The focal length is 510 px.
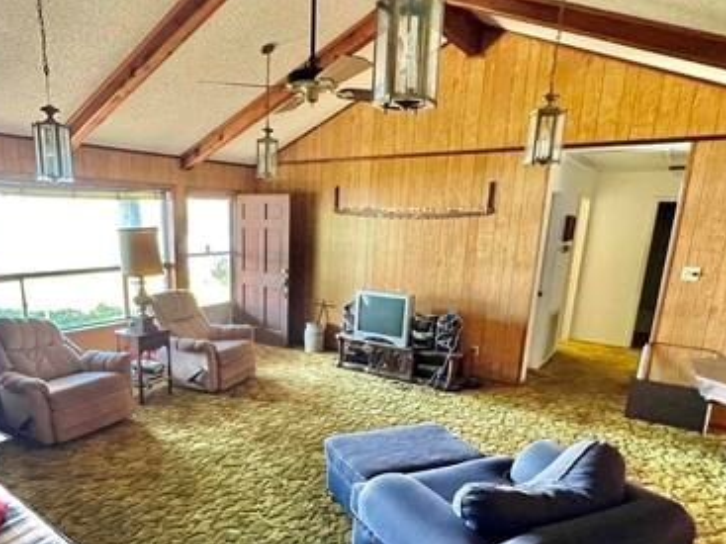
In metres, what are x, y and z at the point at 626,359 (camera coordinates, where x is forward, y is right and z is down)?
(6.58, 3.07, 1.12)

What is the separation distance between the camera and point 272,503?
8.97ft

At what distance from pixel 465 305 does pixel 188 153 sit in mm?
3641

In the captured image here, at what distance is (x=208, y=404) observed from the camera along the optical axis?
426 centimetres

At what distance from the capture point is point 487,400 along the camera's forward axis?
15.9 ft

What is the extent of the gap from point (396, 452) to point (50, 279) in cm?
434

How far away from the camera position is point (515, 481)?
228cm

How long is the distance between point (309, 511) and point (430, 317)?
9.84ft

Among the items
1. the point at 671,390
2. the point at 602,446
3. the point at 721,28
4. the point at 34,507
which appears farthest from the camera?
the point at 671,390

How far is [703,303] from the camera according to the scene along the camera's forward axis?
15.1 ft

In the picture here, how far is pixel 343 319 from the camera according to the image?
6.11 meters

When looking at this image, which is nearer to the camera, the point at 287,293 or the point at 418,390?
the point at 418,390

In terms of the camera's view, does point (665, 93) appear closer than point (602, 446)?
No

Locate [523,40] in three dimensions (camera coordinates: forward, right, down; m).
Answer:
(5.27, 1.37, -2.02)

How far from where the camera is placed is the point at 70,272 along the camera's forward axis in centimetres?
518

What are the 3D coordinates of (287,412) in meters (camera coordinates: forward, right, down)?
(4.16, -0.66, 1.21)

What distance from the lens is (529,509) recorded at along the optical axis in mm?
1664

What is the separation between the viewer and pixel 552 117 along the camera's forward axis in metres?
3.44

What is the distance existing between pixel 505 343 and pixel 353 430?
223 cm

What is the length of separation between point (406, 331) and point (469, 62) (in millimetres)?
2673

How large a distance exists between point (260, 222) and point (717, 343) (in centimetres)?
478

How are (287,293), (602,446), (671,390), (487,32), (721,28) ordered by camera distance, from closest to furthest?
(602,446)
(721,28)
(671,390)
(487,32)
(287,293)
